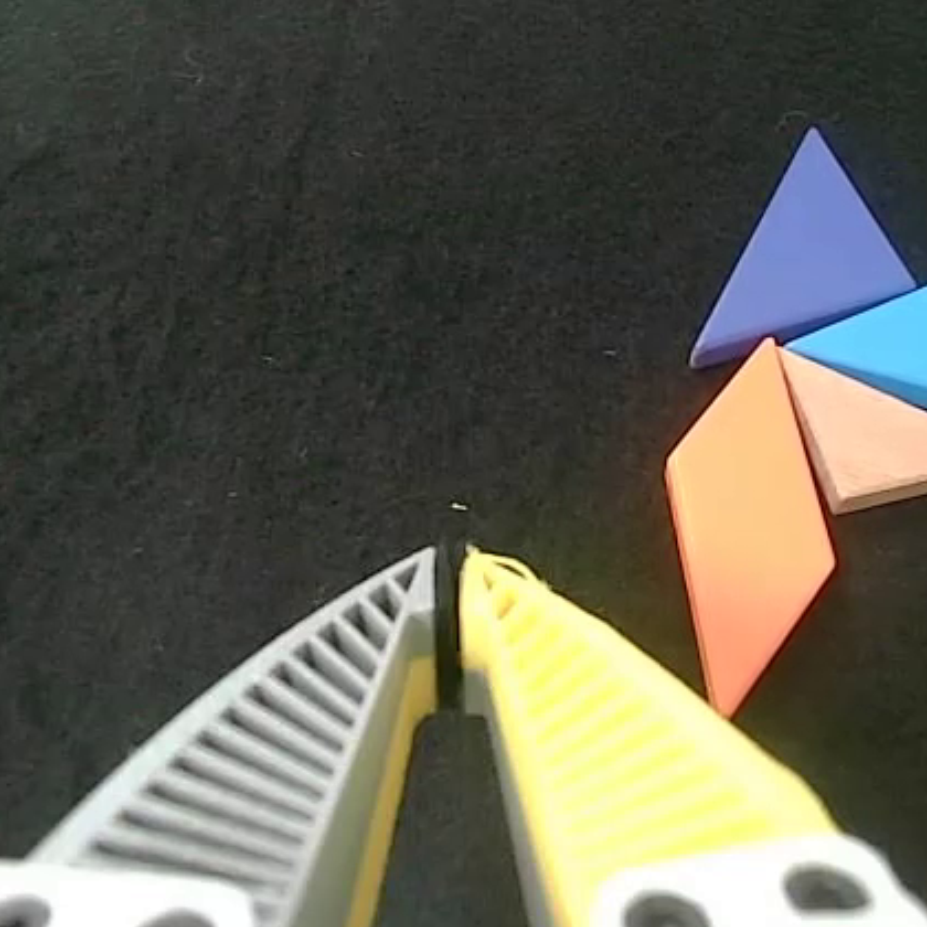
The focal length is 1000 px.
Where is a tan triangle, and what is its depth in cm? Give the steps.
Position in the image: (883, 446)
Opposite edges: (855, 511), (904, 402)
Size in pixels = √((904 - 855)² + (511 - 402)²) = 120 px
True size ≈ 2.2 cm
Depth = focal length × true size / size in pixels = 1000 × 2.2 / 120 = 18.3 cm
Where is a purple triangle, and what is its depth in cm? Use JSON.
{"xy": [813, 248], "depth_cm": 20.2}
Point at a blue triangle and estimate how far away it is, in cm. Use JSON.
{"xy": [908, 338], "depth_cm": 18.9}
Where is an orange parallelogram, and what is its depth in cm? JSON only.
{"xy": [753, 524], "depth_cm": 17.2}
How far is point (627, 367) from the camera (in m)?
0.200
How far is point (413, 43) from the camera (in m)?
0.252
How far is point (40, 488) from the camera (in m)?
0.199
